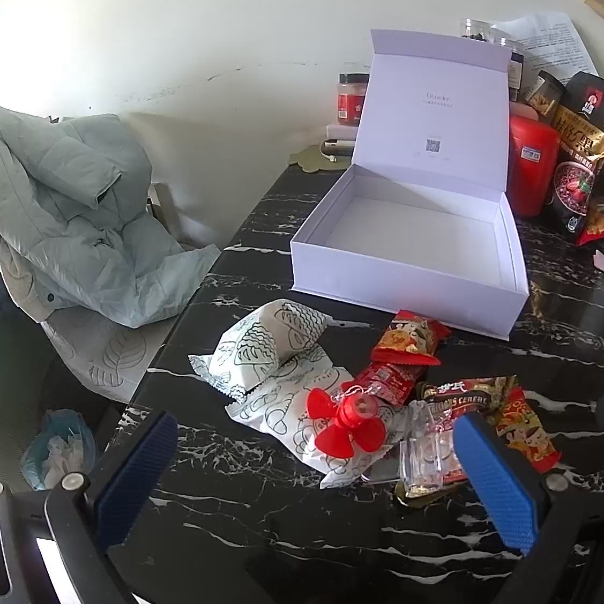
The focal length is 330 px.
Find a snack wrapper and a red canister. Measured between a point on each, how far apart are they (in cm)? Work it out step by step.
Snack wrapper: pixel (283, 328), depth ≈ 23.1 cm
Red canister: pixel (533, 154), depth ≈ 36.1 cm
Gap across the image ≈ 41.6 cm
Depth gap = 36.1 - 23.1 = 13.0 cm
Distance = √(gap across the image² + depth gap²) = √(41.6² + 13.0²) = 43.6 cm
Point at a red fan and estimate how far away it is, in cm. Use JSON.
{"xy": [354, 418], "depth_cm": 17.4}
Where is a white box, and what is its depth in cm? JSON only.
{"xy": [414, 229], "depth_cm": 40.5}
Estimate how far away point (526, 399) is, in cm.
23.5
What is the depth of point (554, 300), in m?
0.314
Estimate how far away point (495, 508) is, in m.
0.071
